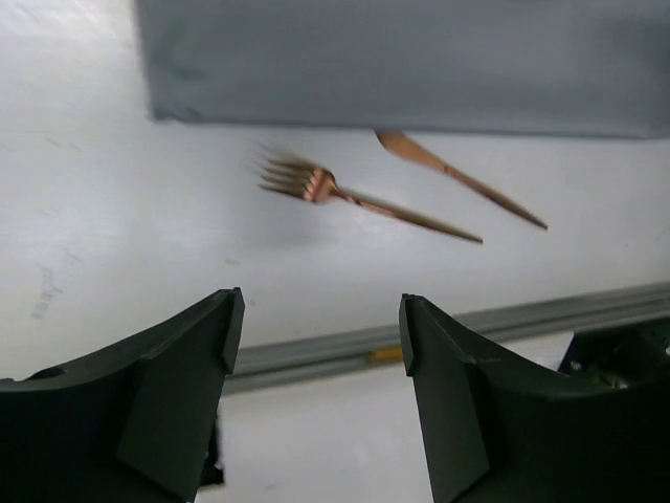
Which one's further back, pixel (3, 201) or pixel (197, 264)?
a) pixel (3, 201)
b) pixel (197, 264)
b
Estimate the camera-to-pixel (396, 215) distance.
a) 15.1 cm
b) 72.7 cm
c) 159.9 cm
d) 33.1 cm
d
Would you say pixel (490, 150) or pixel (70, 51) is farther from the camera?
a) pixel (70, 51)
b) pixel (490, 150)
b
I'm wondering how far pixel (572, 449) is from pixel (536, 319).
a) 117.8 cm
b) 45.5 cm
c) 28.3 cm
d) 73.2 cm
b
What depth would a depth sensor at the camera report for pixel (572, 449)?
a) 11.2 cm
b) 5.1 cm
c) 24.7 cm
b
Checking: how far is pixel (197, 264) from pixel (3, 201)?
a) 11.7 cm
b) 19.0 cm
a
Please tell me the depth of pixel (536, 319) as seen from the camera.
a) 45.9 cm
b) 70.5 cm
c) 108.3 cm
a
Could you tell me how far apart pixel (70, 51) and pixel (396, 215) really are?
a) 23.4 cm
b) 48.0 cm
a
